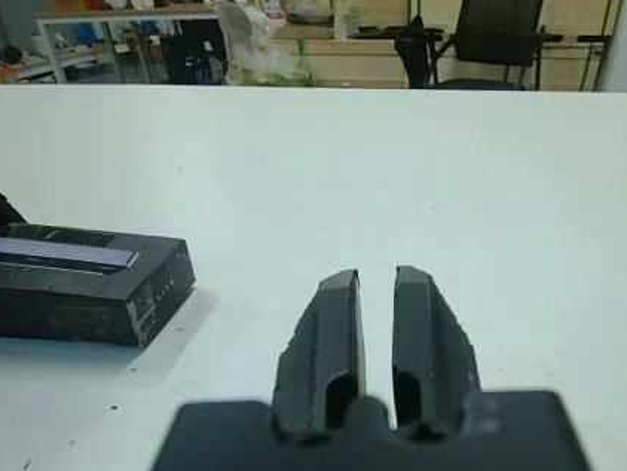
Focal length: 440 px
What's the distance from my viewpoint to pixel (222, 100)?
0.653 m.

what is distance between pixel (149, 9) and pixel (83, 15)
0.435 m.

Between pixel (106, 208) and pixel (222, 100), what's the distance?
0.341 m.

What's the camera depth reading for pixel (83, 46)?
4.105 m.

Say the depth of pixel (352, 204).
0.326 m.

